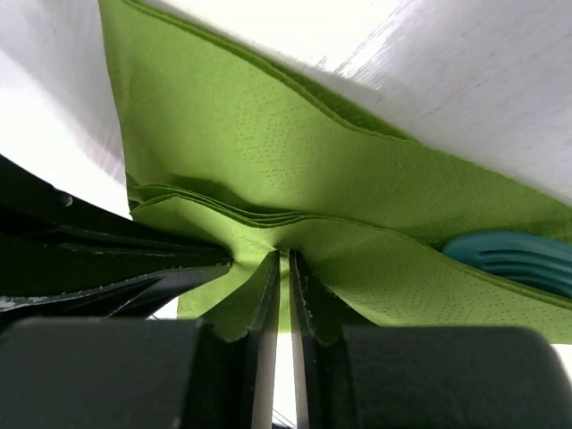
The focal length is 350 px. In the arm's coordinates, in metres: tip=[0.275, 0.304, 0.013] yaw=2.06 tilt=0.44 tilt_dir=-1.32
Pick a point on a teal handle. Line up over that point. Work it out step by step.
Teal handle: at (518, 259)
Spot straight below the gripper: (283, 260)
Offset right in the image ≈ 0.074 m
Offset up in the image ≈ 0.041 m
Image right, in the arm's axes = (cos(yaw), sin(yaw)) = (cos(2.06), sin(2.06)) = (-0.470, 0.883)
Image up, in the arm's axes = (-sin(yaw), cos(yaw)) = (-0.883, -0.470)
Move = offset right · image right + offset up · image up = 0.074 · (-0.470, 0.883) + 0.041 · (-0.883, -0.470) = (-0.071, 0.046) m
Target = tip + move = (0.275, 0.304) + (-0.071, 0.046) = (0.204, 0.350) m
Length of the move = √((-0.071)² + 0.046²) = 0.085 m
Already lined up (within 0.02 m)? 0.085 ≥ 0.02, so no
